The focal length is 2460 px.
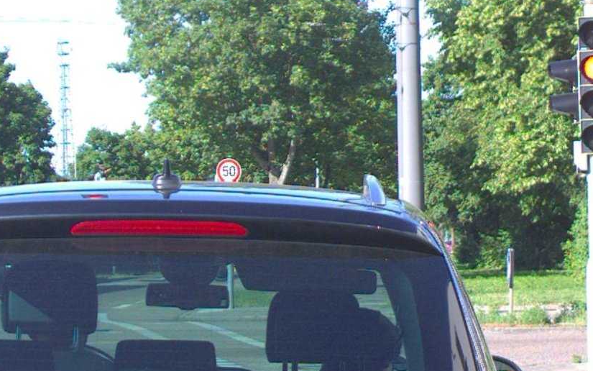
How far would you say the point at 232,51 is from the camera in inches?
2698

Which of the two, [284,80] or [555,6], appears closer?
[555,6]

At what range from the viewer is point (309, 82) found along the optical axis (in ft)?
224

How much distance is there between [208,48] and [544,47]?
61.5 ft

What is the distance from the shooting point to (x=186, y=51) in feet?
220

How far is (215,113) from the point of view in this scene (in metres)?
70.2

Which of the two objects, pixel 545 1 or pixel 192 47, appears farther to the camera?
pixel 192 47

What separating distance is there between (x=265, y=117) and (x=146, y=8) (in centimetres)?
560

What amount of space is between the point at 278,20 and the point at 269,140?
13.4 ft

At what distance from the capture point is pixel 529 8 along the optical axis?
48767mm

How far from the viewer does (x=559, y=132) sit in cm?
4961

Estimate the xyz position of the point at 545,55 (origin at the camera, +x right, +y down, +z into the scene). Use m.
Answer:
(4.97, -2.58, 49.31)

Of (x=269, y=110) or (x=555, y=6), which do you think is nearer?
(x=555, y=6)

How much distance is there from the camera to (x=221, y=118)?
2903 inches

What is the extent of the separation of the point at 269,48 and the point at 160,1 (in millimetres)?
4096

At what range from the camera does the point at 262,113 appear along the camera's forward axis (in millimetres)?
67577

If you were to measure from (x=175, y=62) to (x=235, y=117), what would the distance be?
90.8 inches

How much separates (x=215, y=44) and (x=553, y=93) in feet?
72.5

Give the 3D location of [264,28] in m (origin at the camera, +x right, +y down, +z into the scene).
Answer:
(-0.87, -4.18, 66.34)

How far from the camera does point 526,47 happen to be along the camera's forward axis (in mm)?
51722

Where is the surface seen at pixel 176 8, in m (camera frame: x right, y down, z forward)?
(-3.32, -4.85, 68.37)
